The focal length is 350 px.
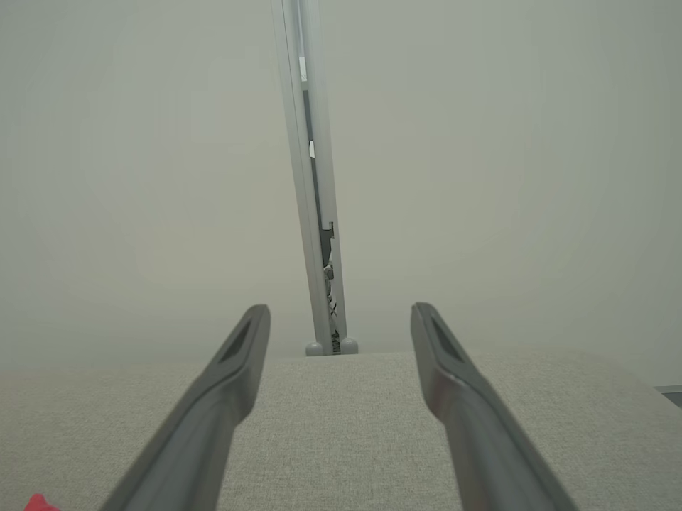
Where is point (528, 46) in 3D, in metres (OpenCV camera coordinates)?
(0.309, -0.345, 0.600)

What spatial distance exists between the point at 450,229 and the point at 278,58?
431mm

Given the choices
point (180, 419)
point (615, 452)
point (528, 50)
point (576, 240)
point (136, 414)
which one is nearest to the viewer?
point (180, 419)

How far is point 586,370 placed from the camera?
1.284 feet

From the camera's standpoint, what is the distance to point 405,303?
720 mm

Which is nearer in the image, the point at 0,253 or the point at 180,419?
the point at 180,419

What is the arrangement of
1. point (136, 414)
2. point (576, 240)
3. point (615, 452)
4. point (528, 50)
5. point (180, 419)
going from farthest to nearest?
point (576, 240) > point (528, 50) > point (136, 414) > point (615, 452) > point (180, 419)

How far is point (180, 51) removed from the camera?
619 mm

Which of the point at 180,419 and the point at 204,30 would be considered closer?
the point at 180,419

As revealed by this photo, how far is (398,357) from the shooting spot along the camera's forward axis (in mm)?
456

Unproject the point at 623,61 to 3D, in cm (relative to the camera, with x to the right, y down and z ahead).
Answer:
(47.0, -32.4, 59.6)

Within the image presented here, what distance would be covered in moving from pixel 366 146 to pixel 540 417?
0.51 metres

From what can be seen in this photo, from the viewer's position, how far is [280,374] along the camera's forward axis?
0.42 meters

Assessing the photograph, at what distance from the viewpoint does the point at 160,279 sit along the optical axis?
2.366 feet

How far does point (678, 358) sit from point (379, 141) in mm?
779

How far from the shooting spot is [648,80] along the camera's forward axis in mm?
599

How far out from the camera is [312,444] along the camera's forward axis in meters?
0.29

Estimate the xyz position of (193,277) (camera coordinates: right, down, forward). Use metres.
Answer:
(-0.304, 0.045, 0.718)

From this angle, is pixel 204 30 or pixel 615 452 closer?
pixel 615 452

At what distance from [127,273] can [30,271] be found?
0.710 ft

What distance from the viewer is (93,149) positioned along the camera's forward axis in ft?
2.17

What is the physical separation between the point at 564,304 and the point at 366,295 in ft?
1.31

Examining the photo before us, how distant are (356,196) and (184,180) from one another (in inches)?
12.88
